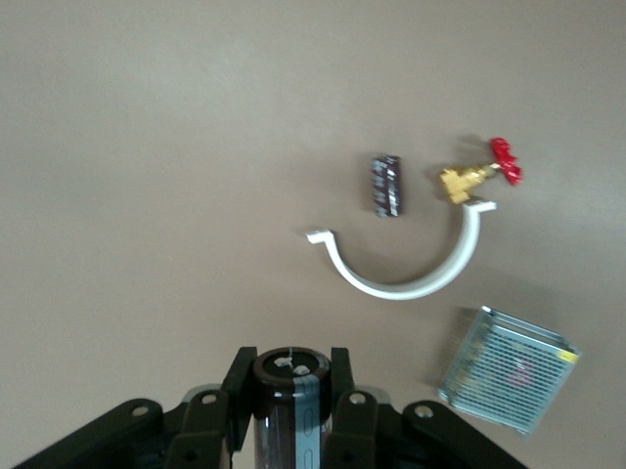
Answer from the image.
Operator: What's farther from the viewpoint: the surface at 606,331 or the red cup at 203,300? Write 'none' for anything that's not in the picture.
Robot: none
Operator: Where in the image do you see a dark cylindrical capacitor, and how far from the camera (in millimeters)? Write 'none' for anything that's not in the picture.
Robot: 290,397, 129 mm
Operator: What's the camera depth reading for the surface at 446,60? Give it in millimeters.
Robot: 381 mm.
